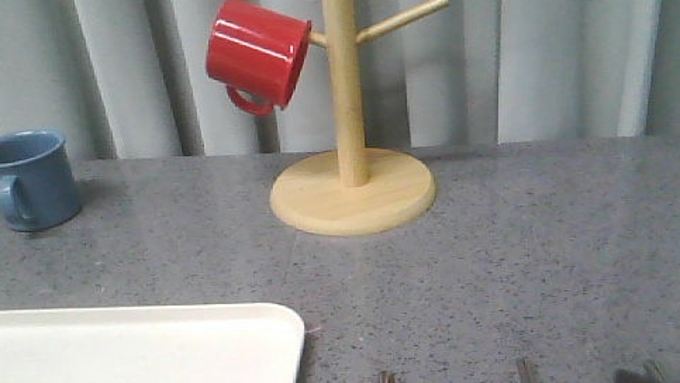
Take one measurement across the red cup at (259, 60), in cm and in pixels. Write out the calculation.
Actual size ≈ 7.1 cm
Endpoints: (209, 45), (299, 73)
Size in pixels = √((299 − 209)² + (73 − 45)²) = 94 px
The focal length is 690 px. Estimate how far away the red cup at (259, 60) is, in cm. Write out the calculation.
Depth = focal length × actual size ÷ size in pixels = 690 × 7.1 ÷ 94 = 52.1 cm
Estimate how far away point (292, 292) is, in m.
0.509
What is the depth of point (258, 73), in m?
0.534
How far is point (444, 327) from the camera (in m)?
0.465
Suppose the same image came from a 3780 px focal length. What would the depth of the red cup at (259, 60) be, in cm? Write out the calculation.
Depth = focal length × actual size ÷ size in pixels = 3780 × 7.1 ÷ 94 = 285.5 cm
